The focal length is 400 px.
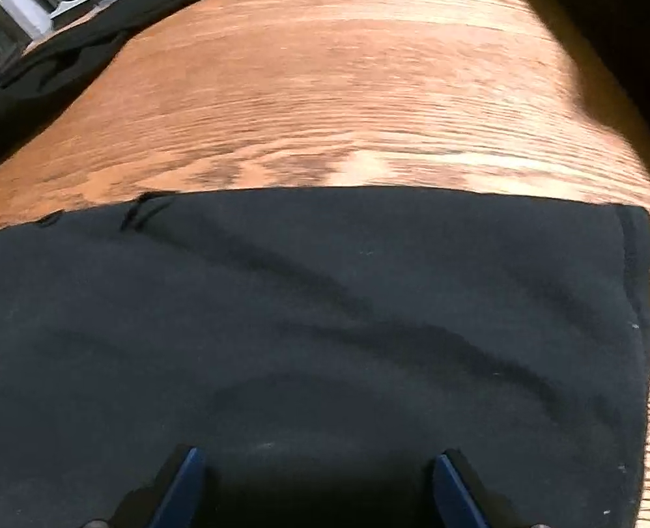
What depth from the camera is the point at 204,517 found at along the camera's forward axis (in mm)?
114

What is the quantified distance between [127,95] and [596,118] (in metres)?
0.35

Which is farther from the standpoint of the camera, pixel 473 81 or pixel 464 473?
pixel 473 81

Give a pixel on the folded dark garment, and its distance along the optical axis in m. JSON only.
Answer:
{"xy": [279, 334], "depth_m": 0.148}

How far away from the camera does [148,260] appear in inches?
6.84

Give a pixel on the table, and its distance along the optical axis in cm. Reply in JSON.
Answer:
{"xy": [376, 85], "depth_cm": 23.2}

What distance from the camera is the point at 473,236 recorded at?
0.15 metres

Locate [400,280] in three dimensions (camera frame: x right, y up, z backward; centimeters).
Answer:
(2.9, -0.6, -15.1)

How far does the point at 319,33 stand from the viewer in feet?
0.90

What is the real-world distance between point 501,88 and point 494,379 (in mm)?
177

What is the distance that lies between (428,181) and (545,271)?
73mm

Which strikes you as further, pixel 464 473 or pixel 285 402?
pixel 285 402

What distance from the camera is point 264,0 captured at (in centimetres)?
32.2

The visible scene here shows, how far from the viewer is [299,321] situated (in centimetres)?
14.9

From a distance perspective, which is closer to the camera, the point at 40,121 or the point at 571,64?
the point at 571,64

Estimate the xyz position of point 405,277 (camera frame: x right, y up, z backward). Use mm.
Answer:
(31, -5, -151)

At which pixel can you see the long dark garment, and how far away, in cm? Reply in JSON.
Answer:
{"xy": [5, 106], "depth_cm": 28.7}

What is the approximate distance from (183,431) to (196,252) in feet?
0.26

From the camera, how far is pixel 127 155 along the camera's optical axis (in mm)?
257

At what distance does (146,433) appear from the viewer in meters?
0.13
